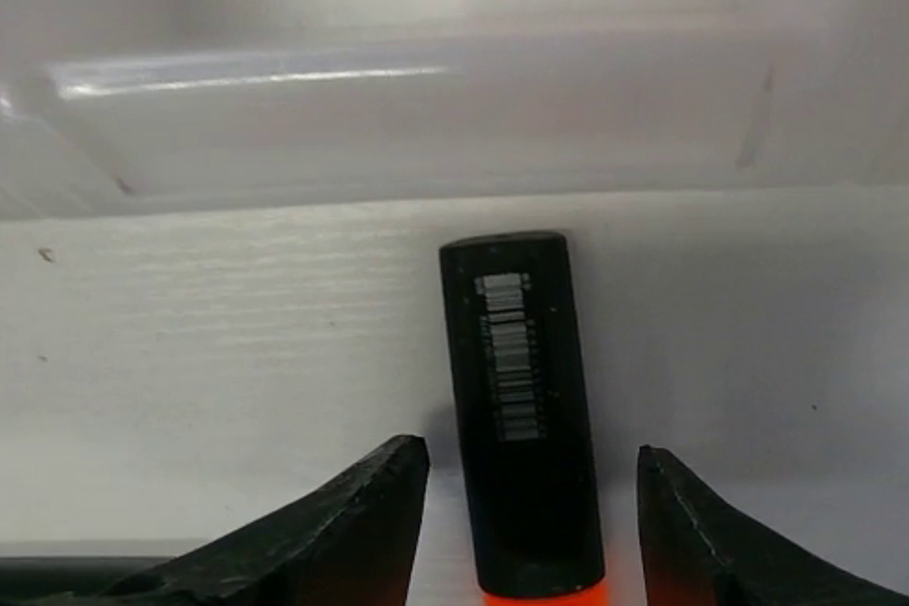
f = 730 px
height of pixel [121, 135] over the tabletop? 3.7 centimetres.
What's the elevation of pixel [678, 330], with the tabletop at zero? 0.0 centimetres.
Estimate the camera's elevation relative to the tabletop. 14.0 centimetres.
